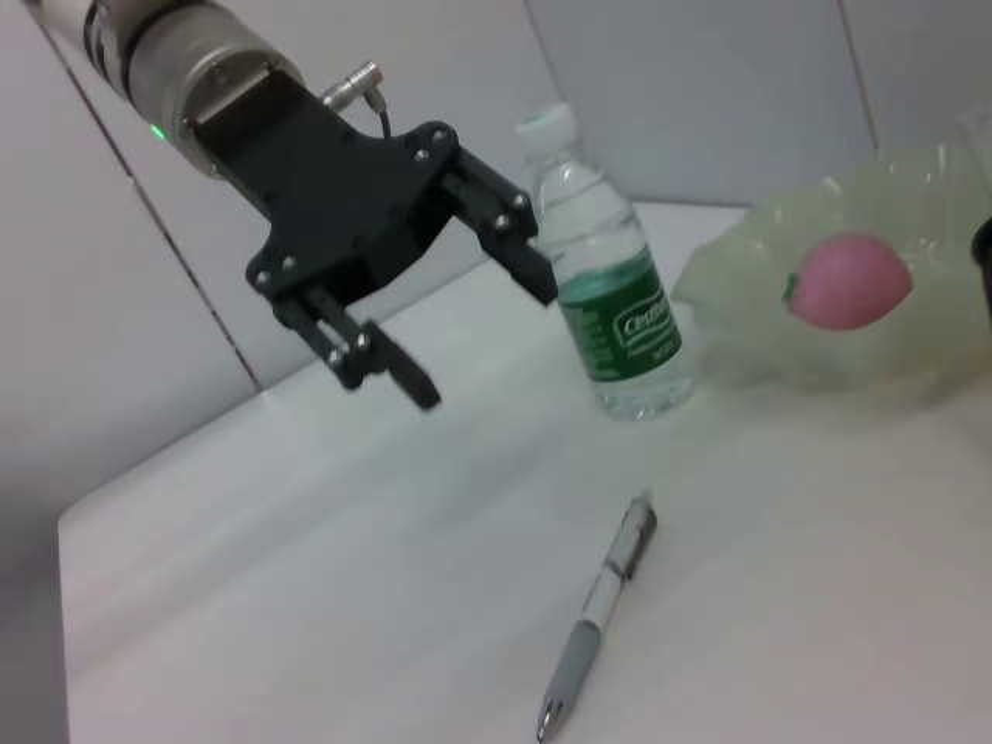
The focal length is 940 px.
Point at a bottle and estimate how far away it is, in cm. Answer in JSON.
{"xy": [608, 285], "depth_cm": 51.0}
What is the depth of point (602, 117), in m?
0.907
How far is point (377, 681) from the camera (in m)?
0.440
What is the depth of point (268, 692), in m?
0.467
